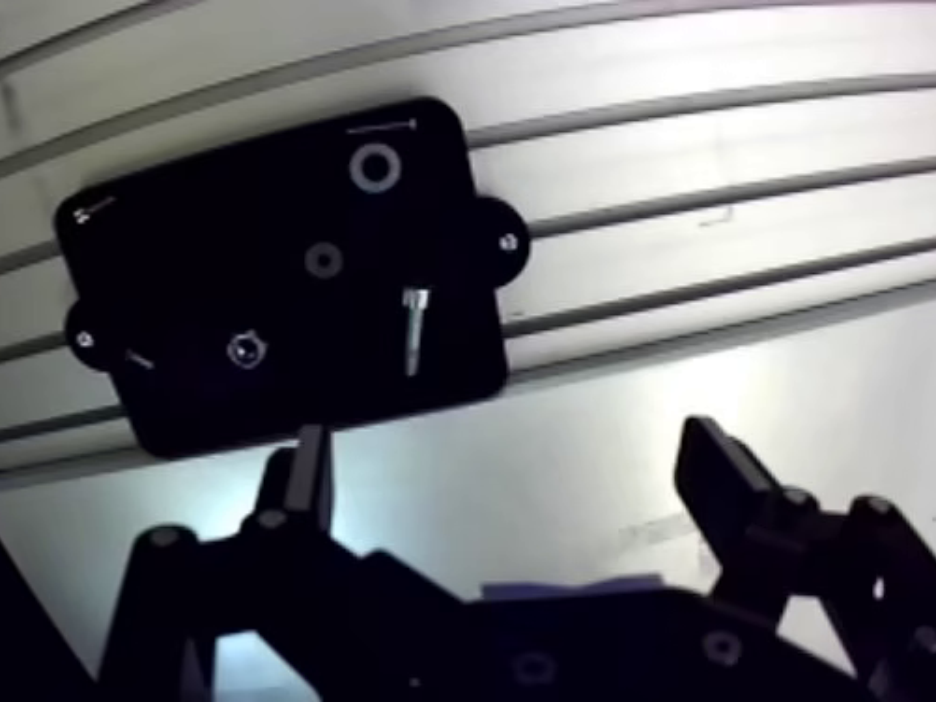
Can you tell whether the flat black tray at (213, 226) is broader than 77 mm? Yes
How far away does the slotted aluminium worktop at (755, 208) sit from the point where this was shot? About 33.3 cm
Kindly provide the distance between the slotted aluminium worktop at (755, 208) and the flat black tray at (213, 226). About 27.6 cm
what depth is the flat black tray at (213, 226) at About 33.4 cm
